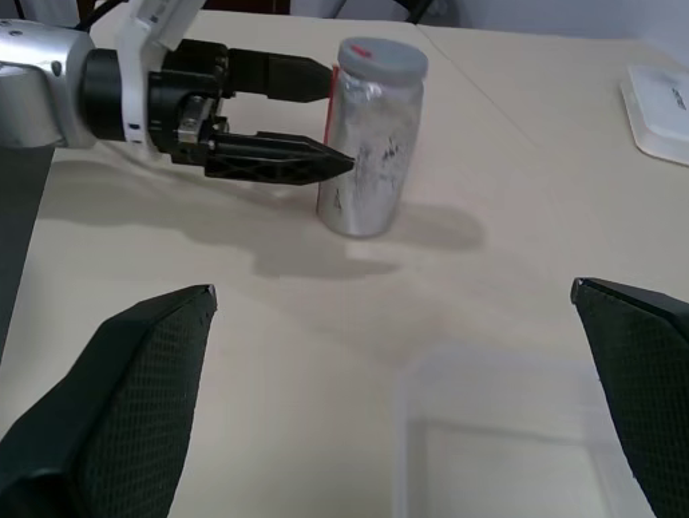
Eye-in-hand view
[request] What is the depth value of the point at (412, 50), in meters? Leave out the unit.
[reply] 0.286
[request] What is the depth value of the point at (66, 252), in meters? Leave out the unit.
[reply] 0.297
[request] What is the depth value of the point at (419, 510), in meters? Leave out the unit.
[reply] 0.208
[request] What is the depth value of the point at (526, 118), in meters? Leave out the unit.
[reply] 0.525
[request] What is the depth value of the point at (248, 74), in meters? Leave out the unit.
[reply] 0.330
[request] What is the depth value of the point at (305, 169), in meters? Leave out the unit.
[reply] 0.270
